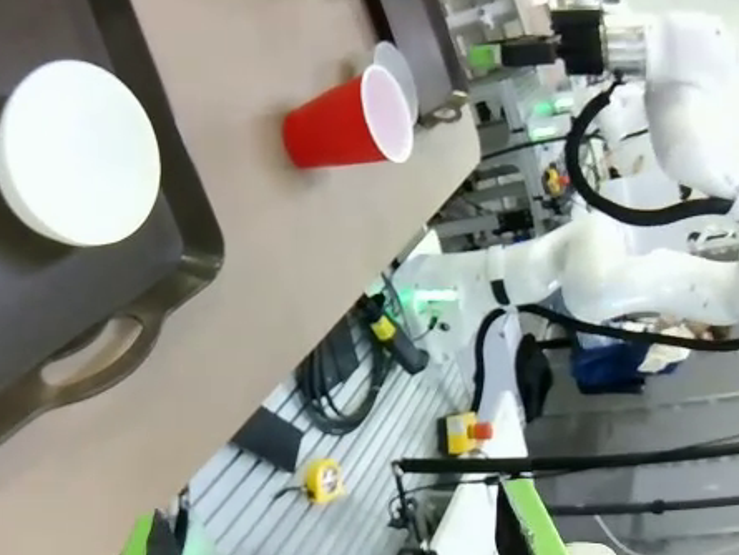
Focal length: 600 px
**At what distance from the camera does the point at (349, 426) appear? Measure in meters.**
0.902 m

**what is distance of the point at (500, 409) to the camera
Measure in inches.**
54.2 in

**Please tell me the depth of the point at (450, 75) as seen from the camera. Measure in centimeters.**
109.2 cm

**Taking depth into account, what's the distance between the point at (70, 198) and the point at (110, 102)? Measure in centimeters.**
7.3 cm

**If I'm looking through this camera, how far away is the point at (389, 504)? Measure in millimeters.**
992 mm

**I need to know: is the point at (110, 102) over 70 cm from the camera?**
no

